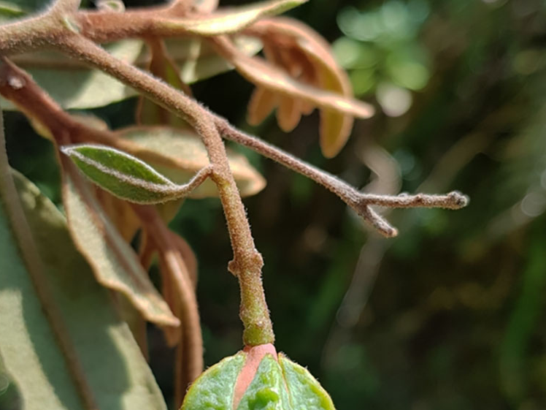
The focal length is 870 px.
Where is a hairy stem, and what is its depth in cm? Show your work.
Location: (219, 172)
Edges: (79, 36), (272, 340)
Apparent size = √((272 - 79)² + (340 - 36)²) = 360 px
Physical size ≈ 3.9 cm
Distance from the camera = focal length · physical size / apparent size = 870 · 3.9 / 360 = 9.4 cm
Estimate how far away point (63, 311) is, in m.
0.122
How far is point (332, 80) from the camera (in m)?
0.147
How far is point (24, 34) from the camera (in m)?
0.106
